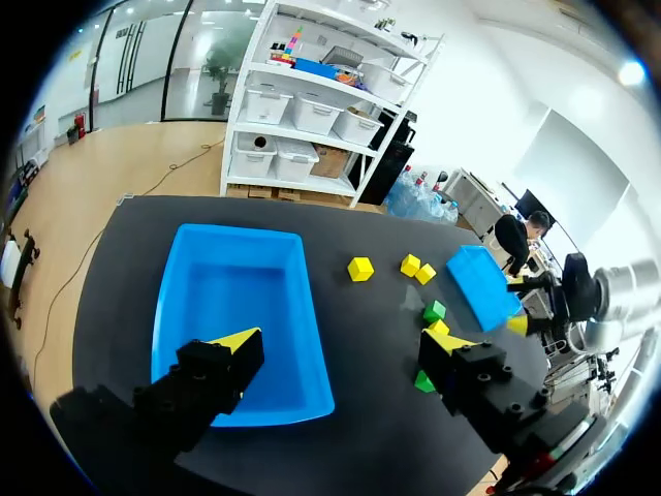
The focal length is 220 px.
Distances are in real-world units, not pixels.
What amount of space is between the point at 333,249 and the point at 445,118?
7.885ft

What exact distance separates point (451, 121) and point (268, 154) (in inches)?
80.74

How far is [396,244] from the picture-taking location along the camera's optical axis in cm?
50.6

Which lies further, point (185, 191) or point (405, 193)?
point (405, 193)

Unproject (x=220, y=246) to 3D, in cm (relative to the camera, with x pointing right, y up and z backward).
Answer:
(-16.2, 0.8, -26.2)

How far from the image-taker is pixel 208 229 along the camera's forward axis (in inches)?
9.38

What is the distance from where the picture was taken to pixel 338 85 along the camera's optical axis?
1046 mm

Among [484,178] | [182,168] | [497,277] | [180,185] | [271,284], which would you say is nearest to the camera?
[271,284]

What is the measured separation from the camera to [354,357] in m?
0.282

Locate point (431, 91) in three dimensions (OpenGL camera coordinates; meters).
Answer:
(0.926, 1.651, -1.631)

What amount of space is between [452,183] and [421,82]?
173.1 centimetres

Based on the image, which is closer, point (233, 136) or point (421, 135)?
point (233, 136)

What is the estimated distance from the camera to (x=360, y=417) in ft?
0.726

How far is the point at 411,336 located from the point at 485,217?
2.873 m

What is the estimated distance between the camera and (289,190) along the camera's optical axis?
1.648 meters

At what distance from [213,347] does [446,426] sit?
37.4 centimetres

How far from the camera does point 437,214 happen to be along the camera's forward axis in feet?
5.683

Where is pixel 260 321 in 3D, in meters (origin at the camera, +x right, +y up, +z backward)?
(-0.104, -0.090, -0.260)

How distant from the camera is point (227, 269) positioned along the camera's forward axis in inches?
11.31

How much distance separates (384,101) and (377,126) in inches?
8.04

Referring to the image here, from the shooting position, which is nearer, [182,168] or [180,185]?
[180,185]

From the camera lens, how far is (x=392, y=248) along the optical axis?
48.8cm

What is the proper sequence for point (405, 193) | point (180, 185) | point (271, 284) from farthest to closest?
1. point (405, 193)
2. point (180, 185)
3. point (271, 284)
